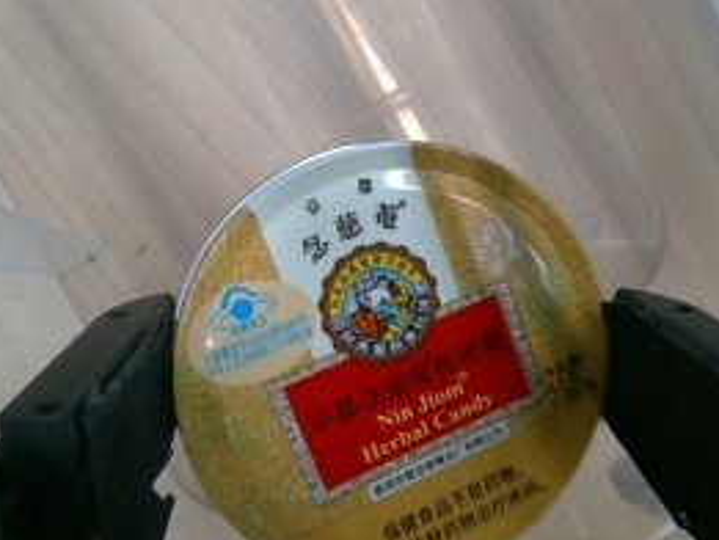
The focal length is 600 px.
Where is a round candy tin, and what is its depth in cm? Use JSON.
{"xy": [389, 348], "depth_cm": 8.6}
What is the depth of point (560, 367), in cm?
8.9
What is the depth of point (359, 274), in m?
0.085
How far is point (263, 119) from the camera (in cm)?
17.2
